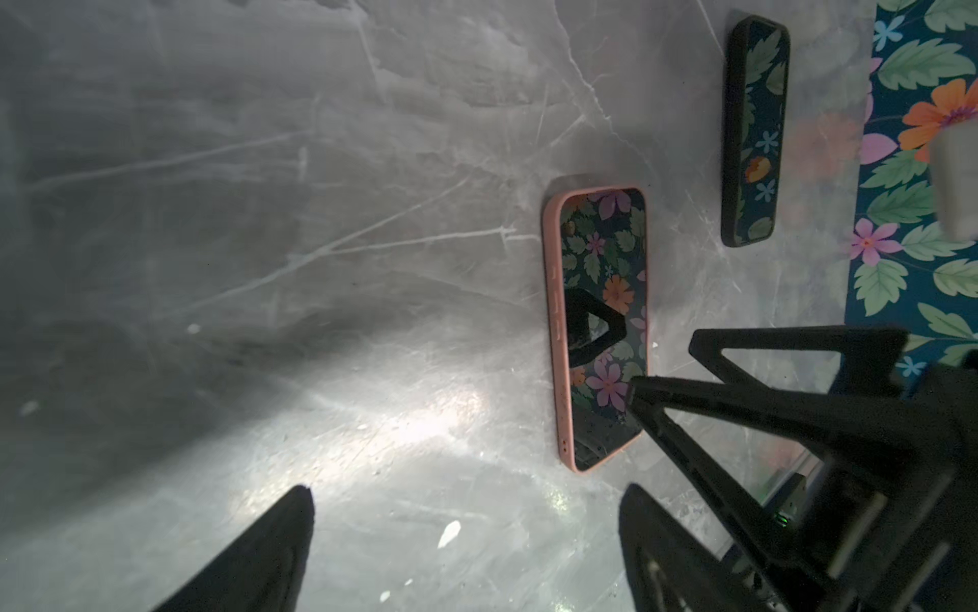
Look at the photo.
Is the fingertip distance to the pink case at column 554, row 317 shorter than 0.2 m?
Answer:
Yes
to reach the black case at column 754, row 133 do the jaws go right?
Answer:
Yes
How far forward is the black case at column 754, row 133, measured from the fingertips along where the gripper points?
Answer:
218 mm
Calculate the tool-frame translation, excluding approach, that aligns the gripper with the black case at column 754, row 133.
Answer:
Right 217 mm / up 84 mm
